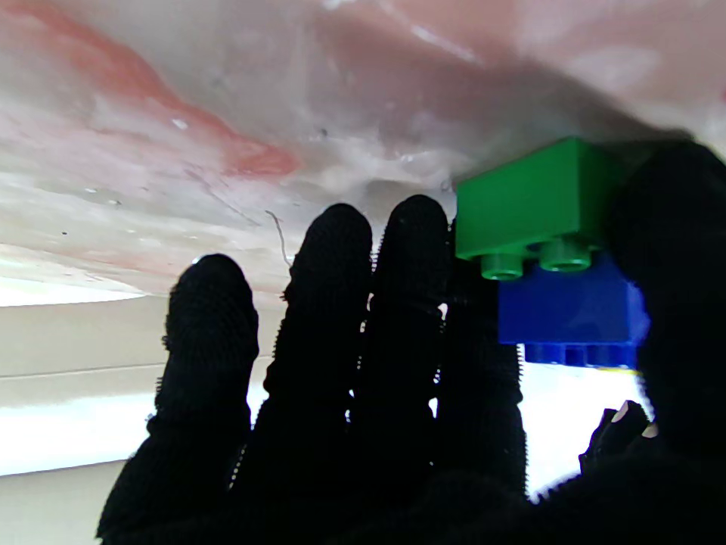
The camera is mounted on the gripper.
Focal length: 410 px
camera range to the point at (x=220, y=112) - 8.3 centimetres
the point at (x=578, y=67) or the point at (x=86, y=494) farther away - the point at (x=86, y=494)
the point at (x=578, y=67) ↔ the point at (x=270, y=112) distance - 5.5 centimetres
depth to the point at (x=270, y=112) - 8.1 centimetres
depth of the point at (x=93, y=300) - 38.0 centimetres
